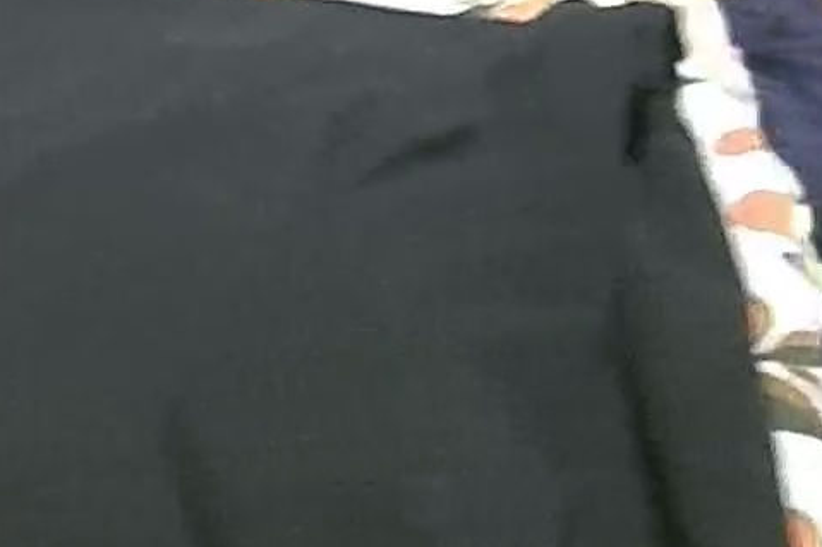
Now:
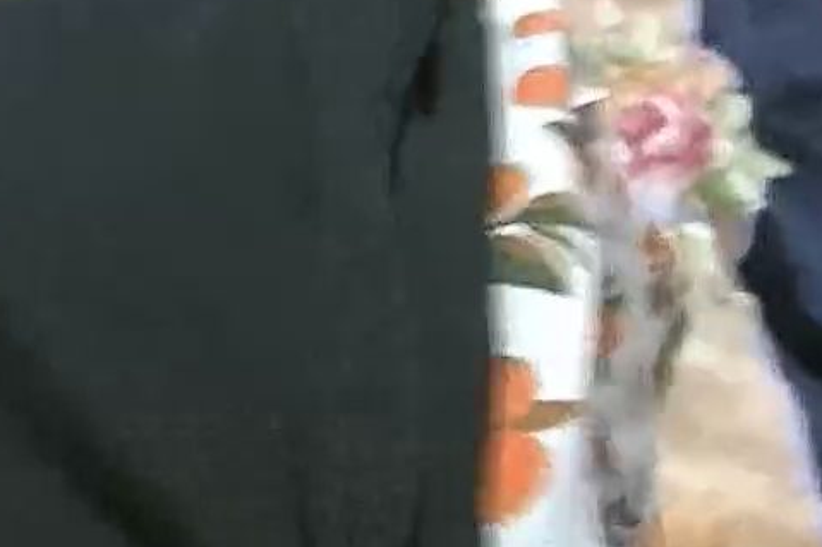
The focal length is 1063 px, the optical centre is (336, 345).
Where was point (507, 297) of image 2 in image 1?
[783, 445]
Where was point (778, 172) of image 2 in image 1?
out of view
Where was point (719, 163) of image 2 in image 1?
hidden
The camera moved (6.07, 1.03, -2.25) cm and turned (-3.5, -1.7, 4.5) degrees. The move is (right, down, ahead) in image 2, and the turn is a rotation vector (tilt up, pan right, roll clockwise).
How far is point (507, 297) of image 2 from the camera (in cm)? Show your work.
Match in image 1: (783, 445)
Lens distortion: too large to triangulate
Estimated depth ≈ 22.2 cm
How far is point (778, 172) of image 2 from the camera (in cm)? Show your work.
Match in image 1: out of view, so can't triangulate
Estimated depth ≈ 72.0 cm
